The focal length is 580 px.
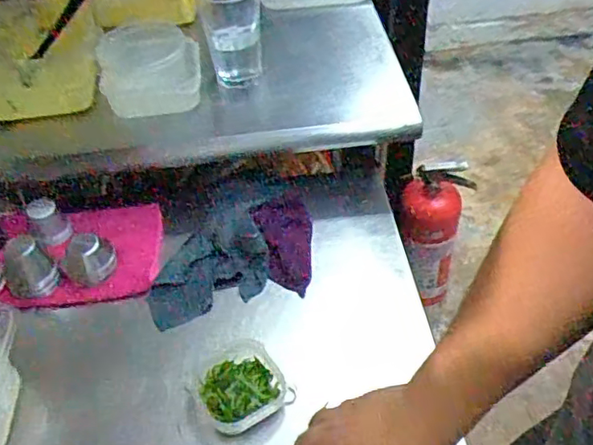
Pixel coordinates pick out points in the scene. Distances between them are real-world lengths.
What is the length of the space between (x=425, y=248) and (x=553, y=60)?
1.16 meters

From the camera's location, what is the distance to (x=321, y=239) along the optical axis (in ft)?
2.42

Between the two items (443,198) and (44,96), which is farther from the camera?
(443,198)

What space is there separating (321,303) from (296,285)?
0.124 feet

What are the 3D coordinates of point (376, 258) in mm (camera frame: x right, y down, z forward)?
(101, 45, 734)

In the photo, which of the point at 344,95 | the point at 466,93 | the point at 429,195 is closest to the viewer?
the point at 344,95

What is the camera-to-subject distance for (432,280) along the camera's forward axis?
4.607ft

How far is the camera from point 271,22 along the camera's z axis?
93.3 centimetres

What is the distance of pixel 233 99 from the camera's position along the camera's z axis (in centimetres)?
80.7

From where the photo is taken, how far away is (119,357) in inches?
24.95

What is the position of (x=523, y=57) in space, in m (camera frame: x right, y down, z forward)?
(0.836, -0.608, 2.132)

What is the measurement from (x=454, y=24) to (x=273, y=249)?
1.77 m

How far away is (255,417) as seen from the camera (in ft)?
1.84

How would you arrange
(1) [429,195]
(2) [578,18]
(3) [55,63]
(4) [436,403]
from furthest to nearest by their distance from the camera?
1. (2) [578,18]
2. (1) [429,195]
3. (3) [55,63]
4. (4) [436,403]

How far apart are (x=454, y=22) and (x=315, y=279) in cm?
175.4

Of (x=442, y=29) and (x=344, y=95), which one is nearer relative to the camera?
(x=344, y=95)

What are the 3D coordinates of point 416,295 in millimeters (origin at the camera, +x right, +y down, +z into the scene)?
(147, 90, 709)

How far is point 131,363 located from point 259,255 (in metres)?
0.19

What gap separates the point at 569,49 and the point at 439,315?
3.912 ft

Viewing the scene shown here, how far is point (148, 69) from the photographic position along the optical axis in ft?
2.50

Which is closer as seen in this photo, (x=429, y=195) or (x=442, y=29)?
(x=429, y=195)

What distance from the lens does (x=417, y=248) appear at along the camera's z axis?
135.8 centimetres

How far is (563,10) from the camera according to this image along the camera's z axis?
2.28m
